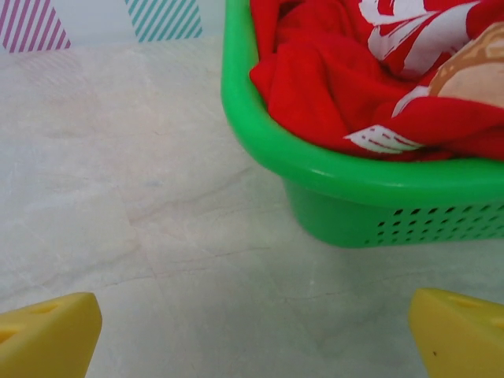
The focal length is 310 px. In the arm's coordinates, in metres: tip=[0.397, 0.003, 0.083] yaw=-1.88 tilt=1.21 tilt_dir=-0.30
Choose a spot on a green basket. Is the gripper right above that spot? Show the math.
Green basket: pixel (260, 142)
Going straight down, the gripper lands at: (260, 367)
Gap right in the picture ≈ 0.004 m
Gap up in the picture ≈ 0.049 m
Picture right, in the arm's axes = (cos(yaw), sin(yaw)) = (cos(-1.88), sin(-1.88)) = (-0.304, -0.953)
Picture up, in the arm's axes = (-sin(yaw), cos(yaw)) = (0.953, -0.304)
Move = gap right · picture right + gap up · picture up = 0.004 · (-0.304, -0.953) + 0.049 · (0.953, -0.304) = (0.045, -0.019) m
Target = tip + move = (0.397, 0.003) + (0.045, -0.019) = (0.442, -0.016) m
Length of the move = √(0.045² + (-0.019)²) = 0.049 m
Lined up (within 0.02 m)? 0.049 ≥ 0.02, so no
